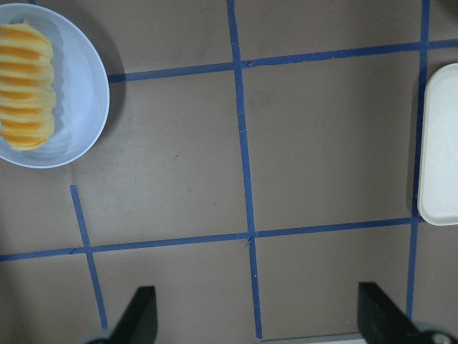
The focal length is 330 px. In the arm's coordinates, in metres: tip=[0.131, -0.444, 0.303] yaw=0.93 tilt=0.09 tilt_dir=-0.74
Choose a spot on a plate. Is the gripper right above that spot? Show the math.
Plate: at (438, 186)
Where the gripper would land: (241, 167)
Error right in the picture ≈ 0.280 m
Error up in the picture ≈ -0.034 m
Picture right, in the arm's axes = (cos(yaw), sin(yaw)) = (cos(0.93), sin(0.93)) = (0.598, 0.802)
Picture up, in the arm's axes = (-sin(yaw), cos(yaw)) = (-0.802, 0.598)
Move = error right × picture right + error up × picture up = 0.280 × (0.598, 0.802) + (-0.034) × (-0.802, 0.598) = (0.195, 0.204) m
Goal = tip + move = (0.131, -0.444) + (0.195, 0.204) = (0.326, -0.240) m
Length of the move = √(0.195² + 0.204²) = 0.282 m
Lined up (within 0.02 m)? 0.282 ≥ 0.02, so no
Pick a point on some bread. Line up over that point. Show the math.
Bread: at (27, 94)
Where the gripper would land: (241, 167)
Error right in the picture ≈ -0.260 m
Error up in the picture ≈ 0.104 m
Picture right, in the arm's axes = (cos(yaw), sin(yaw)) = (cos(0.93), sin(0.93)) = (0.598, 0.802)
Picture up, in the arm's axes = (-sin(yaw), cos(yaw)) = (-0.802, 0.598)
Move = error right × picture right + error up × picture up = -0.260 × (0.598, 0.802) + 0.104 × (-0.802, 0.598) = (-0.239, -0.146) m
Goal = tip + move = (0.131, -0.444) + (-0.239, -0.146) = (-0.108, -0.590) m
Length of the move = √((-0.239)² + (-0.146)²) = 0.280 m
Lined up to begin with (within 0.02 m)? 0.280 ≥ 0.02, so no
